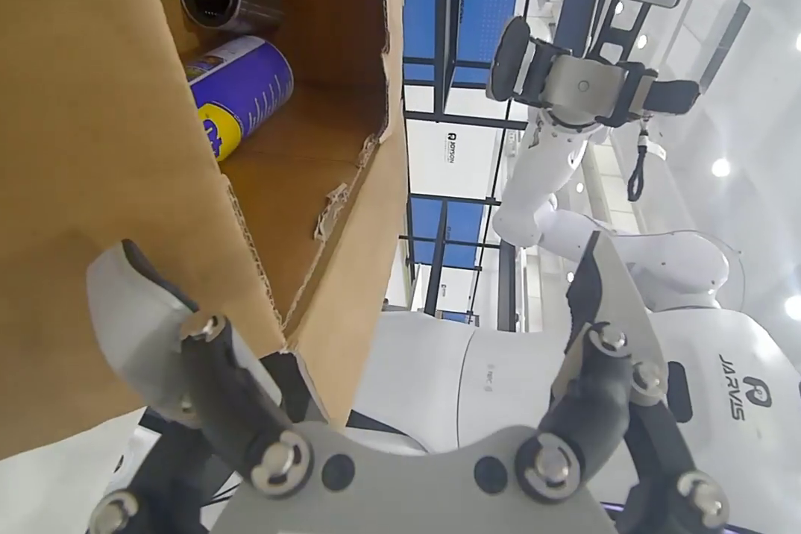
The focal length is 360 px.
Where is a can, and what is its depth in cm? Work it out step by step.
Pixel: (243, 82)
Edges: (219, 47), (259, 124)
Apparent size = √((259 − 219)² + (124 − 47)²) = 87 px
Actual size ≈ 6.4 cm
Depth = focal length × actual size ÷ apparent size = 360 × 6.4 ÷ 87 = 26.5 cm
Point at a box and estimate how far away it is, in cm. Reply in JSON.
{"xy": [289, 227], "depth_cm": 23.9}
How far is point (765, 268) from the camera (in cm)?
396.0
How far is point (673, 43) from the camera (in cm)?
461.1
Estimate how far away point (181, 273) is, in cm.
10.2
